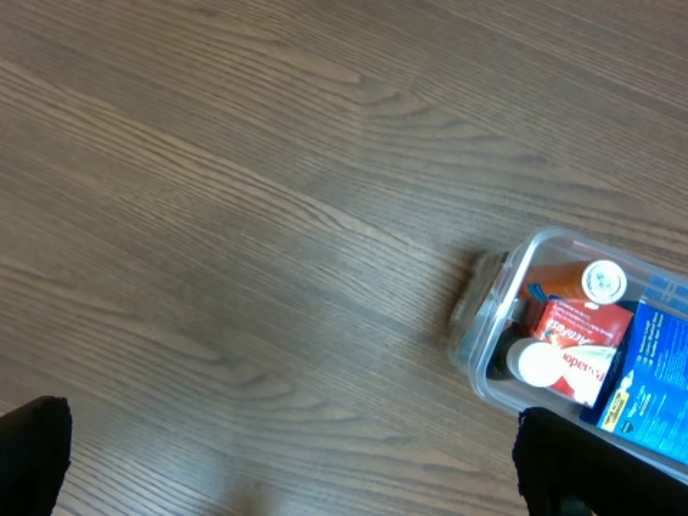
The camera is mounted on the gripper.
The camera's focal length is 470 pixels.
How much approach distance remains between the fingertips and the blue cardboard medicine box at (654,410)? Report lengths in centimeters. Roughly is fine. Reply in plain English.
The remaining forward travel before the fingers are even with the blue cardboard medicine box at (654,410) is 22 cm.
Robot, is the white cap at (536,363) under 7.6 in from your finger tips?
no
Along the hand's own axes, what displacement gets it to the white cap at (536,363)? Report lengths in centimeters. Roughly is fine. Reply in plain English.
The TCP reaches the white cap at (536,363) after a tool-frame translation of 16 cm to the right, 12 cm down and 17 cm forward.
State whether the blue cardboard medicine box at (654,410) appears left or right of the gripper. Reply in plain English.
To grasp the blue cardboard medicine box at (654,410), the jaws have to slide right.
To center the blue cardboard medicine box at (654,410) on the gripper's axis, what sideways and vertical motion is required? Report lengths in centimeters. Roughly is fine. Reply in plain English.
To line the gripper up with the blue cardboard medicine box at (654,410) in its own frame, it should move 30 cm to the right and 21 cm down.
